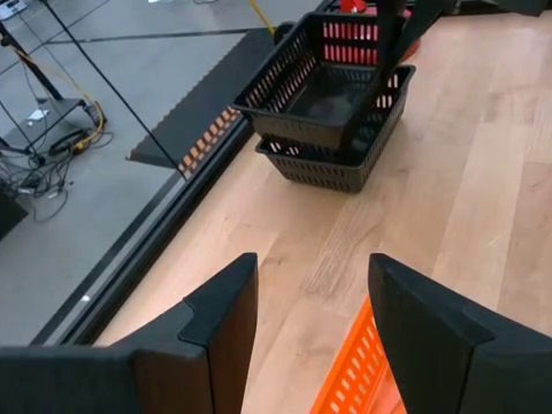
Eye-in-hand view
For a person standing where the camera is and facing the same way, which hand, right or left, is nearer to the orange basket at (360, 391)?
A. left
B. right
B.
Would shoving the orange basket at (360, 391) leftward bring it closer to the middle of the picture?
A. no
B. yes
B.
